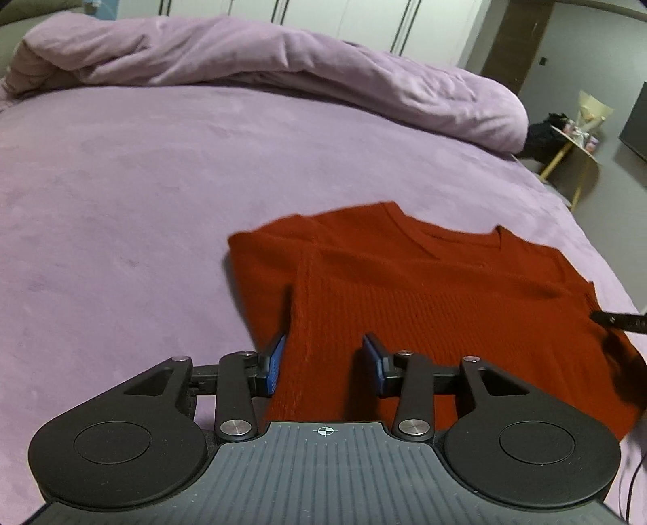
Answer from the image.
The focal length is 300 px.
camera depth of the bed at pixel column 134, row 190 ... 26.0 cm
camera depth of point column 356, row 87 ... 62.6 cm
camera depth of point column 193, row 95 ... 50.9 cm
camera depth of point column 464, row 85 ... 73.3 cm
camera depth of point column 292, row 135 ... 43.7 cm
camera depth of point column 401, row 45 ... 155.6 cm
